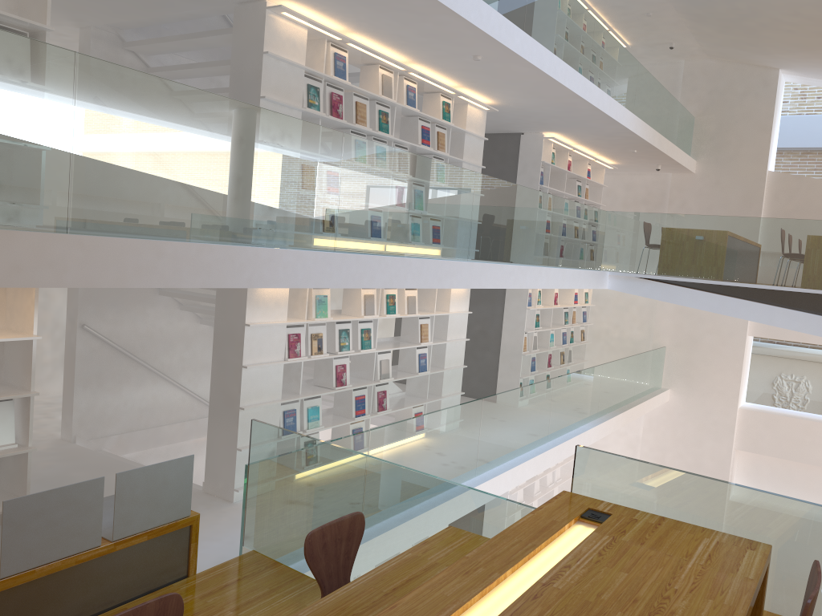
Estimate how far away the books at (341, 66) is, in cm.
608.9
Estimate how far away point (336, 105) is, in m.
6.096
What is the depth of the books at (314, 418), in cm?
633.1
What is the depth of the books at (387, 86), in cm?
668.5
